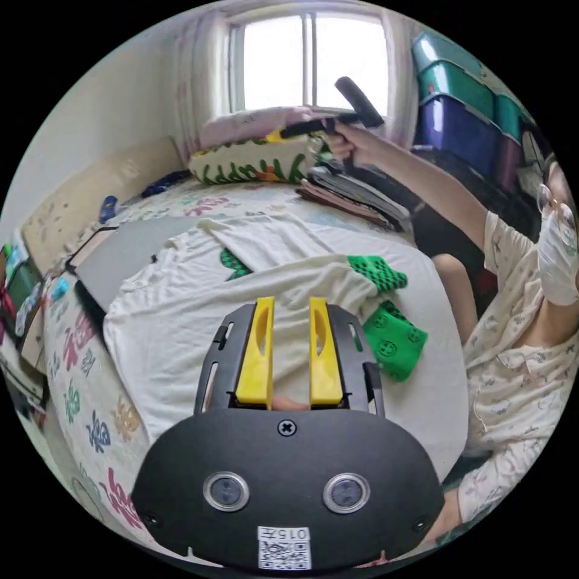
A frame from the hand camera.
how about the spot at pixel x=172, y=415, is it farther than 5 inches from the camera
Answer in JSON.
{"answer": true}
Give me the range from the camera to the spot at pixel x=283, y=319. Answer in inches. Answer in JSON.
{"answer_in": 18.5}
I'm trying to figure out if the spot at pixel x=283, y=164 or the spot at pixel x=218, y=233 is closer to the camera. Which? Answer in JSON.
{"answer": "spot at pixel x=218, y=233"}
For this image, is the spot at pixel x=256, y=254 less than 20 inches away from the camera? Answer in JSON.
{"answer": false}
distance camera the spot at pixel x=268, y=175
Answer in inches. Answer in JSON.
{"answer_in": 65.4}
